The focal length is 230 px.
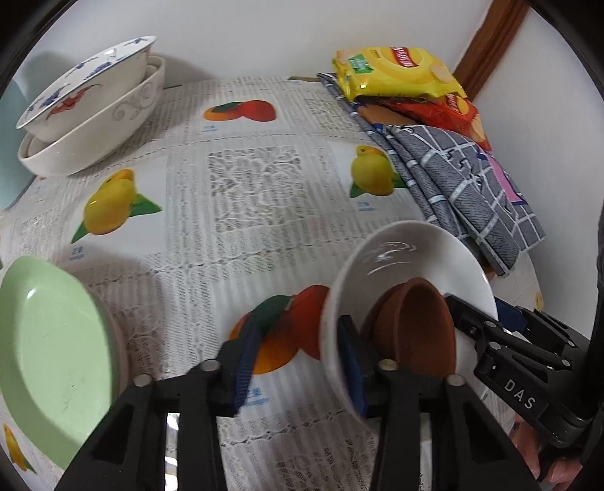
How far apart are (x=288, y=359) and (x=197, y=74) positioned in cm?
38.2

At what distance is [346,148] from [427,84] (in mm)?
171

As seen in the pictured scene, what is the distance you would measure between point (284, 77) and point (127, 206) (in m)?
0.297

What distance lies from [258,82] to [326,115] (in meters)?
0.119

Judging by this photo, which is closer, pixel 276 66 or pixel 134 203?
pixel 134 203

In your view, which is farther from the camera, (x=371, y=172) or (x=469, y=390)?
(x=371, y=172)

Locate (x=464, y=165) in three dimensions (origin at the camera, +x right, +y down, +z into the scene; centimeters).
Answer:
(19.6, -11.5, 20.4)

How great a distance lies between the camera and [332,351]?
8.6 cm

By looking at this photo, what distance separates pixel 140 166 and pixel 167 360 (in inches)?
6.44

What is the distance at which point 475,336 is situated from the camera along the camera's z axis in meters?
0.113

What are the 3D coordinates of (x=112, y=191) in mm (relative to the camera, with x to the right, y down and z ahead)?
(-155, -60, 141)

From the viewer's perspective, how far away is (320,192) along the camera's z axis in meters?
0.187

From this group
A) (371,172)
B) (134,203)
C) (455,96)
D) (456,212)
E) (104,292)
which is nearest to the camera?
(104,292)

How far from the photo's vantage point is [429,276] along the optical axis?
13.8cm

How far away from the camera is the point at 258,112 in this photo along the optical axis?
8.60 inches

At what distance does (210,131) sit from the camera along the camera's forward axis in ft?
0.631

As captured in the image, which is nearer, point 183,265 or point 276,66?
point 183,265

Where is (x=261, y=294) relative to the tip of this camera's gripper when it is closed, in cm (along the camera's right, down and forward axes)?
(-2.3, -1.5, 1.6)

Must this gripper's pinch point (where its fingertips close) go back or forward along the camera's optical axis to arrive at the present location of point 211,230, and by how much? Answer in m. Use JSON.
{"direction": "forward", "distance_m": 0.024}

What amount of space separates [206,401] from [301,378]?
0.082 m

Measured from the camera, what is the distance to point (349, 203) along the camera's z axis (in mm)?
190

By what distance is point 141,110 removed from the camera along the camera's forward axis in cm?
14.0

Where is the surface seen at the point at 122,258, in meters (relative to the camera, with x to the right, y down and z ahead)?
(-0.126, -0.003, 0.132)

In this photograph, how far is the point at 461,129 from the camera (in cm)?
24.7

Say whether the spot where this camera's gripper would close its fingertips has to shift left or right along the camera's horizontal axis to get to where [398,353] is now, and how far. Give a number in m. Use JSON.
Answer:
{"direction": "right", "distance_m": 0.043}

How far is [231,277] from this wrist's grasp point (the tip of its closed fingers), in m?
0.052

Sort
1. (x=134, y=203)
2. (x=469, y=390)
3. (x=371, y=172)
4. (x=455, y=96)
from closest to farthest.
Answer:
1. (x=469, y=390)
2. (x=134, y=203)
3. (x=371, y=172)
4. (x=455, y=96)
